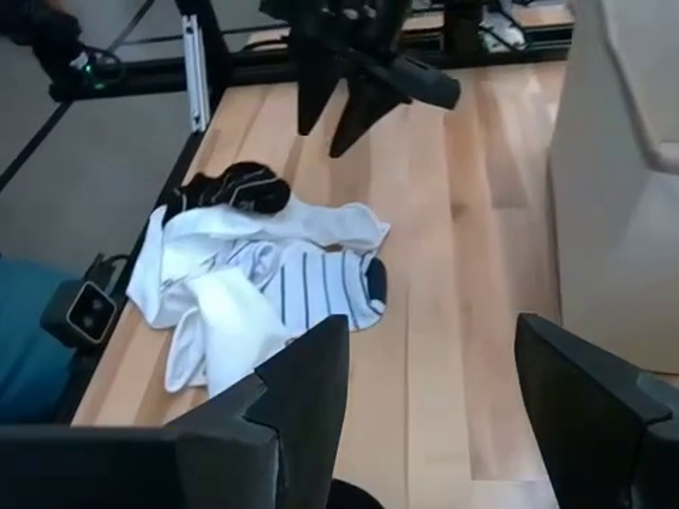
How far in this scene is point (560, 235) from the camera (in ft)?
1.313

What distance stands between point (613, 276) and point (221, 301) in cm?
28.8

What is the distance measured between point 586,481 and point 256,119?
629mm

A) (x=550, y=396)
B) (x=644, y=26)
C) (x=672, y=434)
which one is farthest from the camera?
(x=644, y=26)

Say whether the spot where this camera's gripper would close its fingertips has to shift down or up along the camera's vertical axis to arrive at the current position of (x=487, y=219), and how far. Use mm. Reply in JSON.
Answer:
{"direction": "up", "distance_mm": 54}

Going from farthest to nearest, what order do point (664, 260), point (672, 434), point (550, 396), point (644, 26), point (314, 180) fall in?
point (314, 180) > point (644, 26) > point (664, 260) > point (550, 396) > point (672, 434)

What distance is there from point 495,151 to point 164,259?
37.5cm

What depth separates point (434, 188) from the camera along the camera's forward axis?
0.495m

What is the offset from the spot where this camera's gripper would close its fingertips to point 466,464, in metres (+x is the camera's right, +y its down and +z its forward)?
(0.066, 0.126, 0.200)

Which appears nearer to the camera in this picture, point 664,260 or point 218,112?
point 664,260

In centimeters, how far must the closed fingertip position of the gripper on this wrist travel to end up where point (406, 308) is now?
29.7

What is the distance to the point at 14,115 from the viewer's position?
2.518 m

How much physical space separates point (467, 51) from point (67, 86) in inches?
23.74

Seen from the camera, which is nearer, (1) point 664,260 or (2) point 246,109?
(1) point 664,260

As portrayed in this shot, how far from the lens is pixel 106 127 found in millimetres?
2321

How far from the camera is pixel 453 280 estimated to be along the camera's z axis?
0.411m

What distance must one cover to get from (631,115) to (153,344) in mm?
402

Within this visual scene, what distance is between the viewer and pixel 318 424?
75mm

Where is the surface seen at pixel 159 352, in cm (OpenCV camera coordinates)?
(-15.6, 8.6, 41.6)

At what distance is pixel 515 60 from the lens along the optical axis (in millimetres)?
628

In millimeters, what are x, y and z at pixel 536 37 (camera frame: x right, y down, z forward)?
(285, -313, 635)

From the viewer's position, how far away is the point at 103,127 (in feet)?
7.630

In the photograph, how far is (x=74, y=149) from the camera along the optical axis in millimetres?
2237

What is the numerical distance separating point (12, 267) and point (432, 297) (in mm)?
741

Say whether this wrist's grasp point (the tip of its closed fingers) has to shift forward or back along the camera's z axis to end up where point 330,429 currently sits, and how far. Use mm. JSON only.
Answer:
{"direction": "back", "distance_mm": 23}

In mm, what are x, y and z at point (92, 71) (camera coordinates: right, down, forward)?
(-373, -279, 735)
